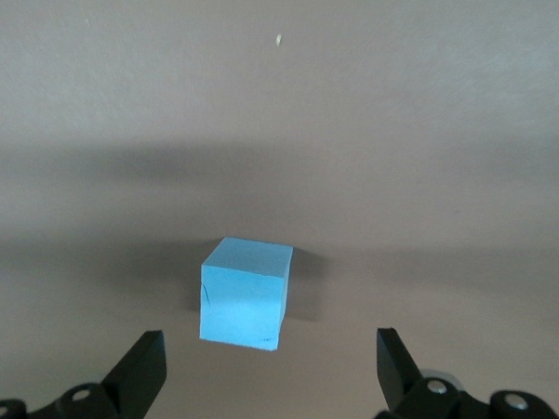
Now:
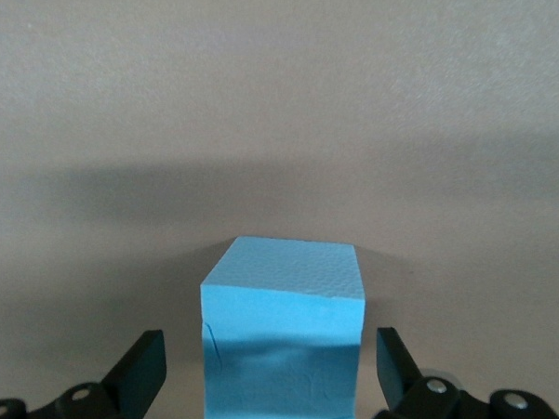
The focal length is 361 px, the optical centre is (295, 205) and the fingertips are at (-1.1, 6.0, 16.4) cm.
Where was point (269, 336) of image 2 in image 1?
[235, 295]
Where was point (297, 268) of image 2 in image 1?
[254, 259]
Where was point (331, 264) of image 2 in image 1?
[274, 258]
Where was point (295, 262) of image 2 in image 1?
[254, 255]
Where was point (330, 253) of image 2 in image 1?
[277, 251]
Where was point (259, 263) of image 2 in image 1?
[235, 255]
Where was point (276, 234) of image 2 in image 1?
[248, 237]
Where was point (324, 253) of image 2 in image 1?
[273, 250]
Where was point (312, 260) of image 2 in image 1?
[264, 255]
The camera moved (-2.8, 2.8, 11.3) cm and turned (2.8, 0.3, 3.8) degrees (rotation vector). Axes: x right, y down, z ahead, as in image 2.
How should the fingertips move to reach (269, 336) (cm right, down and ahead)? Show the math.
Match in image 1: (235, 295)
Lens distortion: small
With the camera's turn undone = (235, 295) rotated by (-2.8, -0.3, -3.8) degrees = (239, 318)
Shift in x = 239 - 269 = -30 px
Pixels from centre = 239 - 295 = -56 px
Depth = (focal length * move right - pixels from centre * move ahead) / shift = (361 * (-2.8) - (-56) * 11.3) / (-30) = (-1010.8 - (-632.8)) / (-30) = -378 / (-30) = 12.6 cm
Right of the camera = (x - centre x) * depth / focal length = (269 - 295) * 12.6 / 361 = -0.9 cm
Down from the camera = (y - centre y) * depth / focal length = (336 - 205) * 12.6 / 361 = 4.6 cm
Offset = (right, down, depth) - fingertips = (-0.9, 4.6, 12.6) - (-1.1, 6.0, 16.4) = (0.2, -1.4, -3.8) cm
Between the fingers? no
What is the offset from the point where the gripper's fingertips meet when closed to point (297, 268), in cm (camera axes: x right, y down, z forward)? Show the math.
Match in image 1: (254, 259)
Lens distortion: small
With the camera's turn undone = (254, 259) rotated by (-2.8, -0.3, -3.8) degrees = (256, 280)
Shift in x = 256 - 297 = -41 px
Pixels from centre = 256 - 295 = -39 px
Depth = (focal length * move right - pixels from centre * move ahead) / shift = (361 * (-2.8) - (-39) * 11.3) / (-41) = (-1010.8 - (-440.7)) / (-41) = -570.1 / (-41) = 13.9 cm
Right of the camera = (x - centre x) * depth / focal length = (297 - 295) * 13.9 / 361 = 0.1 cm
Down from the camera = (y - centre y) * depth / focal length = (268 - 205) * 13.9 / 361 = 2.4 cm
Offset = (right, down, depth) - fingertips = (0.1, 2.4, 13.9) - (-1.1, 6.0, 16.4) = (1.2, -3.6, -2.5) cm
Between the fingers? no
